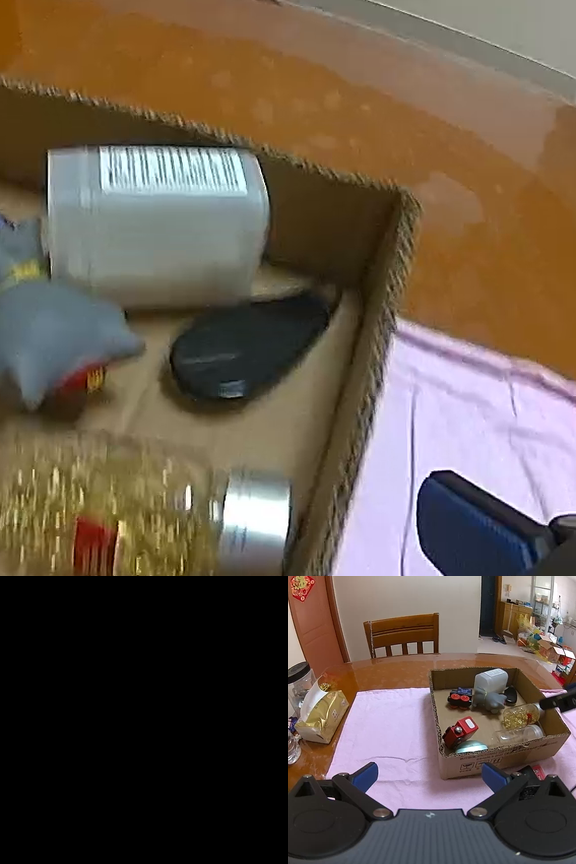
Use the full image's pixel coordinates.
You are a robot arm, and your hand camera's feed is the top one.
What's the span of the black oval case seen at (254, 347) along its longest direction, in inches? about 2.6in
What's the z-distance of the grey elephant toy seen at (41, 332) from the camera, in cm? about 26.0cm
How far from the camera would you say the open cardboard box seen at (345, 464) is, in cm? about 21.3cm
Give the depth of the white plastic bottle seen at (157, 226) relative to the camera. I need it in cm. about 28.3cm
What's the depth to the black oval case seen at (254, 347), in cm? about 30.0cm
